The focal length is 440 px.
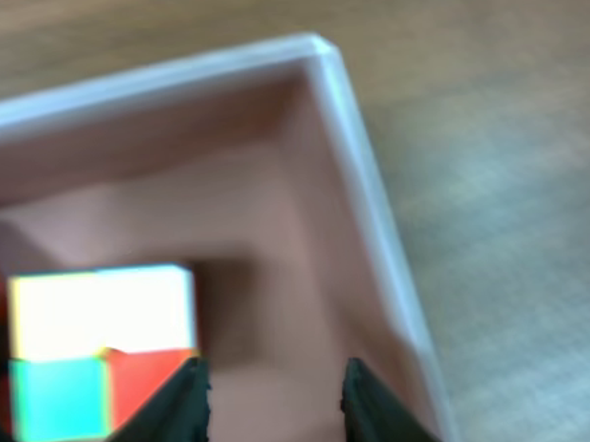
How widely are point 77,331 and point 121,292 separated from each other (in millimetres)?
17

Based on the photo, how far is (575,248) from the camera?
0.714ft

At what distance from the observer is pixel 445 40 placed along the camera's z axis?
213 millimetres

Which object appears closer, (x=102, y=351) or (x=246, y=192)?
(x=102, y=351)

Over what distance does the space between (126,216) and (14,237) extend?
0.148 ft

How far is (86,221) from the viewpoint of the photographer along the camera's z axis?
0.177m

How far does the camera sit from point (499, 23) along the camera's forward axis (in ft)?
0.719

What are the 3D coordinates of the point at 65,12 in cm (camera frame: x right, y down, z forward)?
(-9.8, -8.9, 18.2)

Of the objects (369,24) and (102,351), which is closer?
(102,351)

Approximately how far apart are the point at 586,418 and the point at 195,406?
217 millimetres

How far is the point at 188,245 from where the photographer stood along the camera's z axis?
0.602 ft

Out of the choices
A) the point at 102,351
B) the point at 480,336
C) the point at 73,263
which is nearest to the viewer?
the point at 102,351

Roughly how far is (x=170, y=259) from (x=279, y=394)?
0.245ft

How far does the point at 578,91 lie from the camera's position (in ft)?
0.736

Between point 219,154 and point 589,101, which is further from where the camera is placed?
point 589,101

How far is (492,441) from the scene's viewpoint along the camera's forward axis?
0.203m

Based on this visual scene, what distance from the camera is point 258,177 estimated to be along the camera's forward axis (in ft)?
0.629

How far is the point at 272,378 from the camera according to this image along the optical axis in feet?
0.612

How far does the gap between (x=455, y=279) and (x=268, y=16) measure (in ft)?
0.487

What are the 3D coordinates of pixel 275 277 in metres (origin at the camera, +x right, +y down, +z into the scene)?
(-0.009, 0.025, 0.190)

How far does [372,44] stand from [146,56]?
0.103 meters

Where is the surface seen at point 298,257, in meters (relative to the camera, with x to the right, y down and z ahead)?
(0.001, 0.016, 0.192)

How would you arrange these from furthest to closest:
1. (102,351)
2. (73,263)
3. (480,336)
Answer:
(480,336) > (73,263) > (102,351)
